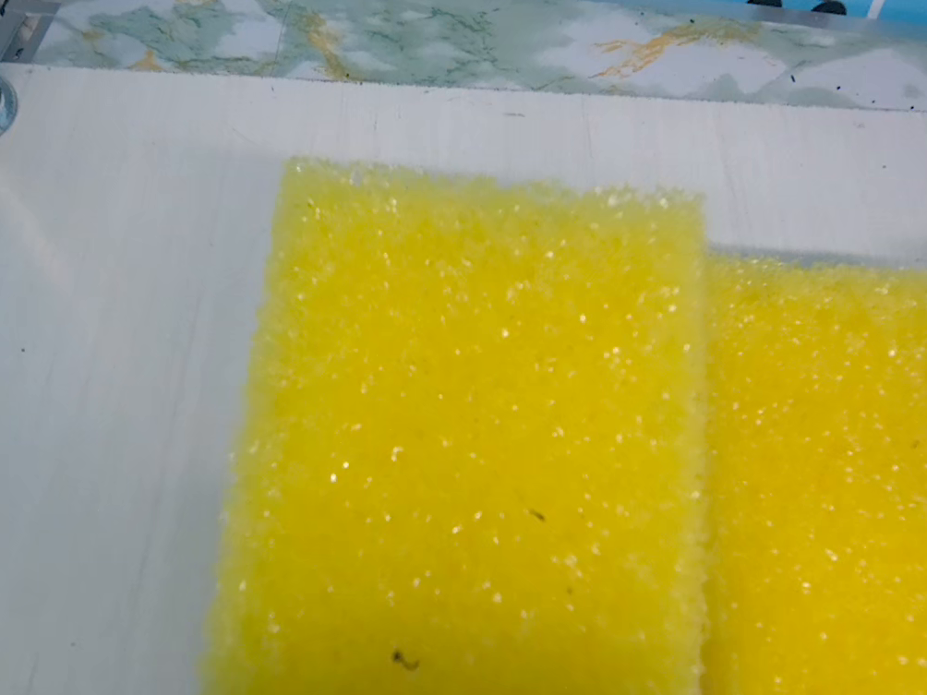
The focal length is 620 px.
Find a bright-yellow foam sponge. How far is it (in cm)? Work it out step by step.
Pixel: (451, 680)
Opposite edges: (220, 589), (702, 627)
Apparent size = √((702 − 220)² + (627 − 589)²) = 483 px
Physical size ≈ 6.5 cm
Depth = focal length × physical size ÷ apparent size = 620 × 6.5 ÷ 483 = 8.3 cm
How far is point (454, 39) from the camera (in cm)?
29.4
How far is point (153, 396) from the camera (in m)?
0.15
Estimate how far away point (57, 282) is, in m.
0.16
